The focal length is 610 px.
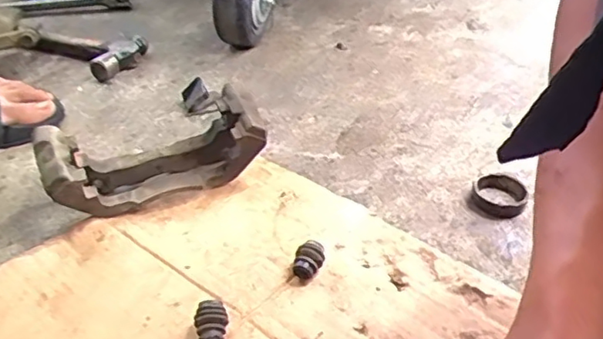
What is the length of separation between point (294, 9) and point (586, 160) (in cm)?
69.8

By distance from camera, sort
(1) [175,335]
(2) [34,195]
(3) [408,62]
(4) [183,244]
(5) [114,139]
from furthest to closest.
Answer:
(3) [408,62]
(5) [114,139]
(2) [34,195]
(4) [183,244]
(1) [175,335]

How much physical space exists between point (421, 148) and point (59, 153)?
35.3 centimetres

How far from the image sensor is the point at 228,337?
1.392 ft

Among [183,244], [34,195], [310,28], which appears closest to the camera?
[183,244]

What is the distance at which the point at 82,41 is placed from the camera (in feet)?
2.570

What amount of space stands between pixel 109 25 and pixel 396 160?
0.492 metres

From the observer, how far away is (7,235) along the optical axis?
525 millimetres

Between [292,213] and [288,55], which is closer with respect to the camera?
[292,213]

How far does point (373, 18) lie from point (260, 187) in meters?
0.446

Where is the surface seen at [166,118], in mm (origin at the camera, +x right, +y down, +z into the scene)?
(-151, -57, 679)

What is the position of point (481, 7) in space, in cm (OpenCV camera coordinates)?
(28.0, -25.2, 94.9)

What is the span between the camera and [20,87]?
0.663m

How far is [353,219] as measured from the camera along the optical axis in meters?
0.533

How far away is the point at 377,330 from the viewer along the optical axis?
1.439ft

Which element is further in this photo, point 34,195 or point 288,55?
point 288,55

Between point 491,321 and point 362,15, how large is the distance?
588mm

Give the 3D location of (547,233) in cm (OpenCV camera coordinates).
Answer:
(12.2, 3.2, 30.4)

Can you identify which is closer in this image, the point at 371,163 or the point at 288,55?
the point at 371,163

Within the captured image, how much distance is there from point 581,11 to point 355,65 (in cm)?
47.8

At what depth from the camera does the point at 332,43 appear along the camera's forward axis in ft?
2.757

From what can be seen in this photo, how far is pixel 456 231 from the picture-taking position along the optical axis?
0.541 m

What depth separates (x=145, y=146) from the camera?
2.116 ft
